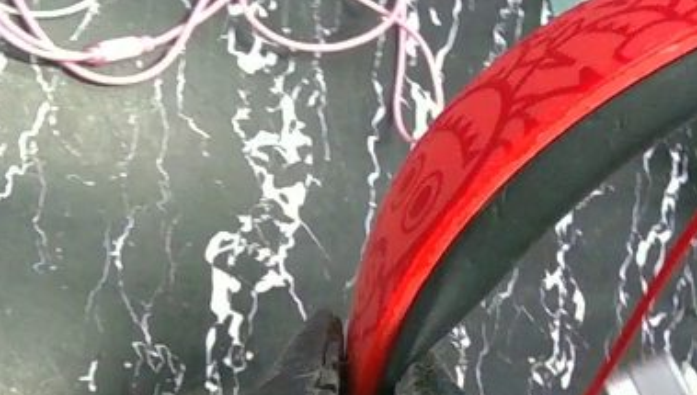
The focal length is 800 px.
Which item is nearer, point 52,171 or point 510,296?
point 52,171

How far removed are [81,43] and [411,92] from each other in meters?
0.21

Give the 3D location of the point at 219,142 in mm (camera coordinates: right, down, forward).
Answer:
(-72, -31, 455)

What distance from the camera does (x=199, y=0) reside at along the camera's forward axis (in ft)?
1.45

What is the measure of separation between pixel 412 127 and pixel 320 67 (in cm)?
7.9

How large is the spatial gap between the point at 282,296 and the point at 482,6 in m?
0.25

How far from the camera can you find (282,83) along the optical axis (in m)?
0.48

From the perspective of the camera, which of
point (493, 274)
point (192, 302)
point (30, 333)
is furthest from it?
point (192, 302)

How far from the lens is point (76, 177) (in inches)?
16.16

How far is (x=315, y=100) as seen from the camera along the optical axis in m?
0.49

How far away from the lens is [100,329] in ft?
1.37

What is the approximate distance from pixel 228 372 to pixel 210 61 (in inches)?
6.98

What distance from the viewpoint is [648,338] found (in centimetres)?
68.3

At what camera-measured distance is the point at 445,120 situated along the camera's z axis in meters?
0.12

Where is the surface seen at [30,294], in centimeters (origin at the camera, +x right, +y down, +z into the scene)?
(-15.8, 4.9, 39.9)

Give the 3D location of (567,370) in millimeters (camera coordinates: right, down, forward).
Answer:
(176, 139, 625)

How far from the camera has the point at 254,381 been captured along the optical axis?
469 mm

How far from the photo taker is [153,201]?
0.43 m

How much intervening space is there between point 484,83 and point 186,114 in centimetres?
34.8

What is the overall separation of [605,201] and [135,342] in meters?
0.40

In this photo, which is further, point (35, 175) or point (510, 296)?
point (510, 296)

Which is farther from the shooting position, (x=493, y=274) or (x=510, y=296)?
(x=510, y=296)

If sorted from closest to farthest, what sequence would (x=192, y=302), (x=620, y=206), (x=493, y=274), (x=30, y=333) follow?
(x=493, y=274), (x=30, y=333), (x=192, y=302), (x=620, y=206)
